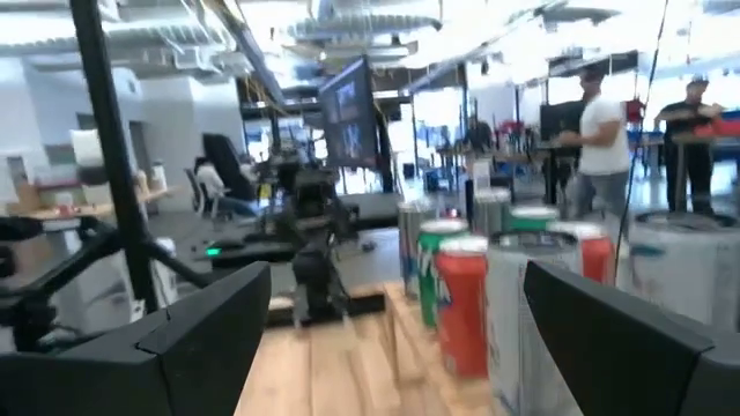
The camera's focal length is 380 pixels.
Question: How far ahead of the fingertips is the silver can seen at <417, 213>, measured along the gripper's pointing direction?
A: 23.9 inches
B: 14.8 inches
Answer: B

Question: Give the distance from the end effector fingertips to the green can seen at <441, 229>.
A: 12.3 inches
B: 7.9 inches
Answer: A

Question: What's the lateral misalignment of the silver can seen at <417, 213> relative to the jaws?
A: left 2.2 inches
B: right 2.2 inches
Answer: B

